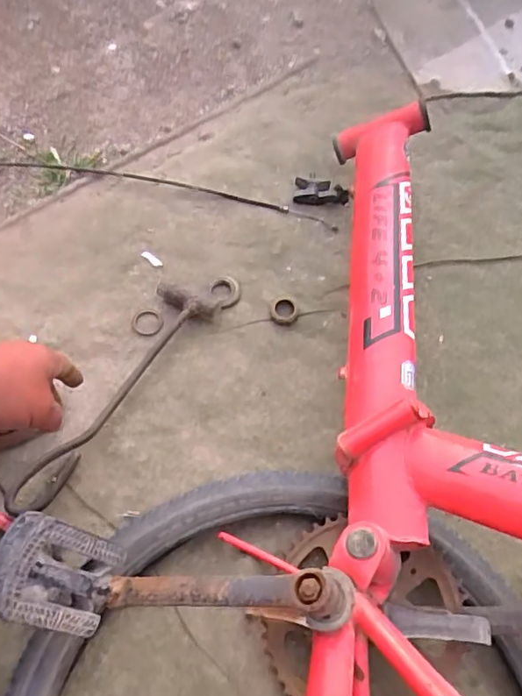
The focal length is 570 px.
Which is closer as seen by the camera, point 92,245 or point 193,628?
point 193,628

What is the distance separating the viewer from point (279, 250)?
689 mm

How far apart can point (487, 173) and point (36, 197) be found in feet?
1.931

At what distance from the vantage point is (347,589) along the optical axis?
411 millimetres

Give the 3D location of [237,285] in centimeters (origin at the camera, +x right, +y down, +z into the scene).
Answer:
(-2.8, -7.3, 67.0)

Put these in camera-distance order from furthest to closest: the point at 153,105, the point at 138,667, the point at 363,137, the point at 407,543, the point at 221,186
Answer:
1. the point at 153,105
2. the point at 221,186
3. the point at 363,137
4. the point at 138,667
5. the point at 407,543

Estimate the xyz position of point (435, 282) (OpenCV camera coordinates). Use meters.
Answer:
(0.204, -0.076, 0.674)

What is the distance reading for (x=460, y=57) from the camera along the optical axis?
32.27 inches

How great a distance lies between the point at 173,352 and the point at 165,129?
1.207 feet

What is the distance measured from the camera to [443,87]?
802 millimetres

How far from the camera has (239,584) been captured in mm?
408

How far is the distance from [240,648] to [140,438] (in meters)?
0.223

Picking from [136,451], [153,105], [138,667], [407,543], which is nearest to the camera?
[407,543]

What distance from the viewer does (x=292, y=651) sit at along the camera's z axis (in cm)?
49.3

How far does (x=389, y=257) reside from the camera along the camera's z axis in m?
0.578

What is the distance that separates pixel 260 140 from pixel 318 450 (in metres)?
0.428

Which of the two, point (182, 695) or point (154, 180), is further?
point (154, 180)

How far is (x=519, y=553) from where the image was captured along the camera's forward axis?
0.541 m

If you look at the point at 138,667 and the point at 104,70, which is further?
the point at 104,70

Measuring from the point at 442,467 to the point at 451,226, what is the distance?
374 mm

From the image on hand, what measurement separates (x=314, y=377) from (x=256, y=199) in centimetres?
25.6

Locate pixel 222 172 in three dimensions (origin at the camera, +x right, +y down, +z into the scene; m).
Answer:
(-0.050, -0.228, 0.753)

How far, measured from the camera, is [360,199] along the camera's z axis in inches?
24.96
